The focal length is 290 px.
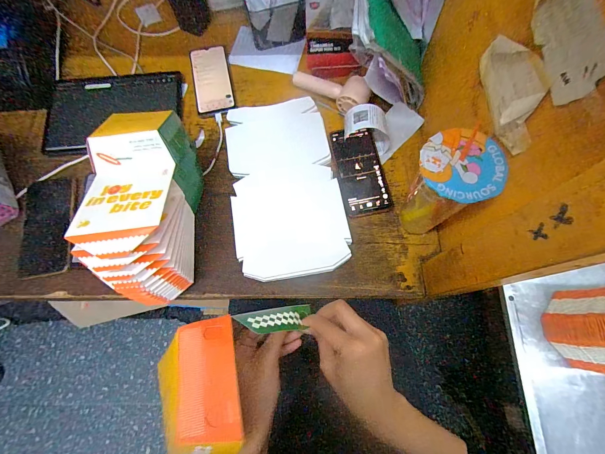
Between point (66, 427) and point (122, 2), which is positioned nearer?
point (122, 2)

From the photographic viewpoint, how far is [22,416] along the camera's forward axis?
3.707ft

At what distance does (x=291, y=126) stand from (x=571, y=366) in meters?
0.575

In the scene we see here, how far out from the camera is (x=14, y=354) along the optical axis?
46.35 inches

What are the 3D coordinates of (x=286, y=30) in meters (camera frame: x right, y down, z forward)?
(-0.032, -0.392, 0.581)

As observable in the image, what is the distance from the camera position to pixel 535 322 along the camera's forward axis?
1.454 ft

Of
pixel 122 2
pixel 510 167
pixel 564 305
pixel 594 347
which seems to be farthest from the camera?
pixel 122 2

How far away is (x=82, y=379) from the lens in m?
1.177

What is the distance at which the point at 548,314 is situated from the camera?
17.08 inches

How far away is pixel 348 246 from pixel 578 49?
0.324 metres

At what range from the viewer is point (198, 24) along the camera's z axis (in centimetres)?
61.7

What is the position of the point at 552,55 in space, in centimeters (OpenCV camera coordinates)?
(21.6, -14.8, 25.2)

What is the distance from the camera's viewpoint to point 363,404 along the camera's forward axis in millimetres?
290

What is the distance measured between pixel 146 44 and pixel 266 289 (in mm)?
576

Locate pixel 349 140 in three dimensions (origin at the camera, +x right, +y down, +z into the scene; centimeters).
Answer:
(8.5, -15.4, 52.1)

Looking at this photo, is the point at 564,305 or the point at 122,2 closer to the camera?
the point at 564,305

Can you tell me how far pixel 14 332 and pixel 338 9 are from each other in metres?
1.614

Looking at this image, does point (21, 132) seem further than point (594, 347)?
Yes

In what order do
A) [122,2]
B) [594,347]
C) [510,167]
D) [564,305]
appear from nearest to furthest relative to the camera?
[510,167] → [594,347] → [564,305] → [122,2]

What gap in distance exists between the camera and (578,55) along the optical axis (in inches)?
8.98

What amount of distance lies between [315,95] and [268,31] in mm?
162

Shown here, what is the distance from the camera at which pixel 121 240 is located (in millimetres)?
331

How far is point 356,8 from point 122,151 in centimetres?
39.3
